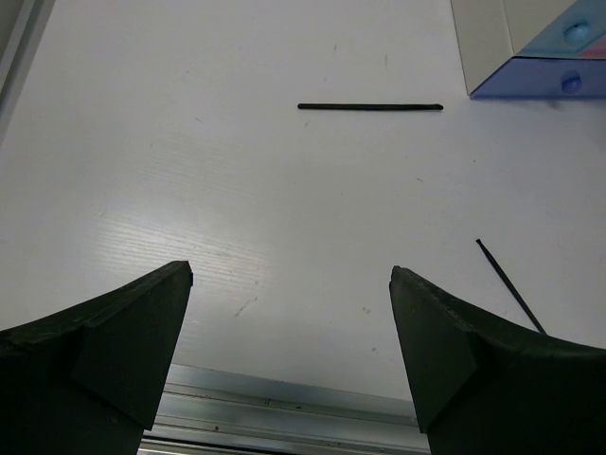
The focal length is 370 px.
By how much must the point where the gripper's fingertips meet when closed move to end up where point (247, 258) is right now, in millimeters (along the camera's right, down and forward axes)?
(-50, 11, 229)

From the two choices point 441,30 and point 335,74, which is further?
point 441,30

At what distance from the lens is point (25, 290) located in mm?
340

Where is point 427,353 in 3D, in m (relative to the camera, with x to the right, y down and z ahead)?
(0.035, 0.035, 0.105)

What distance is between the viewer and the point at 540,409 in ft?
0.192

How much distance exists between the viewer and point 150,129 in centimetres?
38.5

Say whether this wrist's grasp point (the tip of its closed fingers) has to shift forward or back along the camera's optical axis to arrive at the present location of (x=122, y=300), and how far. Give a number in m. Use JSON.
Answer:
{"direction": "back", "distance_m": 0.050}

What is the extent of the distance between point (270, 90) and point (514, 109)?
1.011 ft

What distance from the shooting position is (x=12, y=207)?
0.350 m

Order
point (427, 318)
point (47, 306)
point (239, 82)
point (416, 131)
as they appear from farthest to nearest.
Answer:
point (416, 131) > point (239, 82) > point (47, 306) > point (427, 318)

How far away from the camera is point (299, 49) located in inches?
16.92

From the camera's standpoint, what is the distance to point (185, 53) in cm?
40.6

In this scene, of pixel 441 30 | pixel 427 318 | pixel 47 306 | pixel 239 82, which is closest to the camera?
pixel 427 318

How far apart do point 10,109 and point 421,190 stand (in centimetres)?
43.7

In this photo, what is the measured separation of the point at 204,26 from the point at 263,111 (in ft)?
0.395

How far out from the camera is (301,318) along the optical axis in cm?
37.8

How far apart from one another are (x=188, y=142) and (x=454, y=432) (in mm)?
367

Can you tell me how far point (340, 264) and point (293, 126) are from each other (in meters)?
0.160

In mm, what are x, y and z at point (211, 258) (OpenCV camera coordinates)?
(-92, 27, 373)

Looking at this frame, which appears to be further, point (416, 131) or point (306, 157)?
point (416, 131)

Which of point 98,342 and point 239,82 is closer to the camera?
point 98,342

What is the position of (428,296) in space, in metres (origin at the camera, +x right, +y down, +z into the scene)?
(0.036, 0.019, 0.107)

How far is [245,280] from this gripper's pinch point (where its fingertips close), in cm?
23.4

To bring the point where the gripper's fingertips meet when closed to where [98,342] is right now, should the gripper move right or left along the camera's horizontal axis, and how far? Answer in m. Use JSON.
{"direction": "left", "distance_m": 0.041}

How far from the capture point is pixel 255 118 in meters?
0.406

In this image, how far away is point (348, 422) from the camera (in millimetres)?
378

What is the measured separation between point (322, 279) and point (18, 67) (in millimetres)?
378
